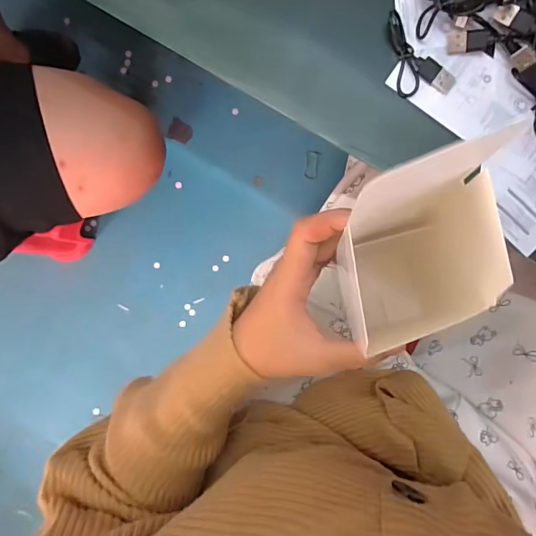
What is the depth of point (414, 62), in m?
0.29
